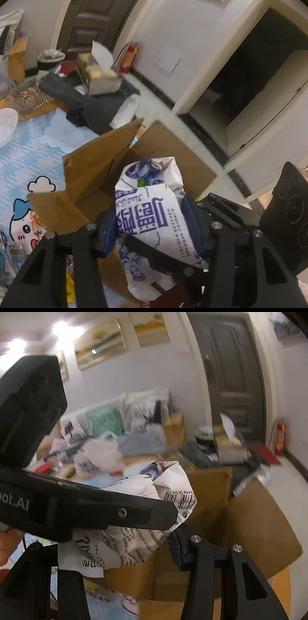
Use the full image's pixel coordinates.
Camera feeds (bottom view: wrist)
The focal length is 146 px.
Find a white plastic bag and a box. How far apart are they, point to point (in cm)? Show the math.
White plastic bag: at (99, 454), depth ≈ 59.0 cm
Box: at (241, 524), depth ≈ 16.6 cm
Difference across the image ≈ 34.4 cm
Depth difference = 59.0 - 16.6 = 42.4 cm
Total distance = sqrt(difference across the image^2 + depth difference^2) = sqrt(34.4^2 + 42.4^2) = 54.6 cm
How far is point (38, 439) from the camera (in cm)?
8.0
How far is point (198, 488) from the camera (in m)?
0.204
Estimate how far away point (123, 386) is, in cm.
164.0
